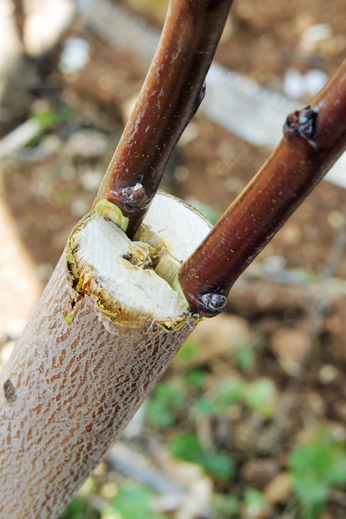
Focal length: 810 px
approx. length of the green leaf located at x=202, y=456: 42 millimeters.
